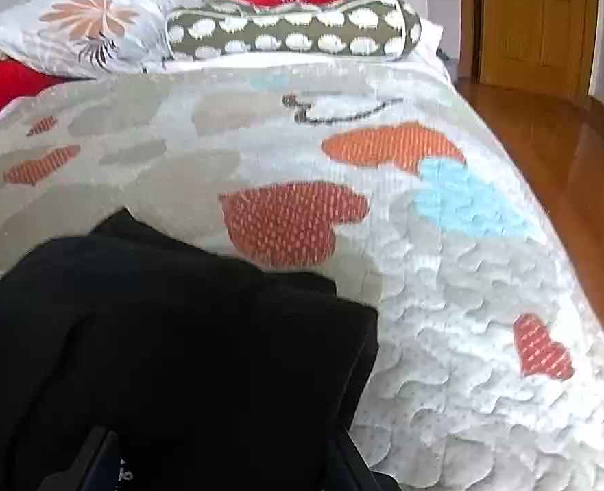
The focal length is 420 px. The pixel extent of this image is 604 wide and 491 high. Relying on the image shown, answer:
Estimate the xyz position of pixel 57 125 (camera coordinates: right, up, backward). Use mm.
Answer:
(-305, 171, -470)

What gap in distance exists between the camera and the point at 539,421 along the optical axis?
0.157 meters

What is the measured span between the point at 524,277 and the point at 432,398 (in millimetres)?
115

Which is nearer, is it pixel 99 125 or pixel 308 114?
pixel 308 114

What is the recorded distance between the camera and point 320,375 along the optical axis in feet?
0.381

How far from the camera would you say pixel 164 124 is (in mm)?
425

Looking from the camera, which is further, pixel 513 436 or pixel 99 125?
pixel 99 125

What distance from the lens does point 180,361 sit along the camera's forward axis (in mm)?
119

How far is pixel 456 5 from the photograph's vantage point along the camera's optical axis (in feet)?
7.308

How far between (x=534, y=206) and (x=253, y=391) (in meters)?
0.316

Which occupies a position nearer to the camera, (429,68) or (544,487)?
(544,487)

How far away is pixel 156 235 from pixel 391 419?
0.151 meters

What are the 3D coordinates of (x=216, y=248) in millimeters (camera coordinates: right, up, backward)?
(-49, -2, -242)

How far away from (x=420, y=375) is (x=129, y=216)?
178mm

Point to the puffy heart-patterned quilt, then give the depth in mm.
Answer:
(446, 334), 194 mm

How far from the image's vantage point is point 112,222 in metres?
0.226

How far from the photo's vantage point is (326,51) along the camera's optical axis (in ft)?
2.045

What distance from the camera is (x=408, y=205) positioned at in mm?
273
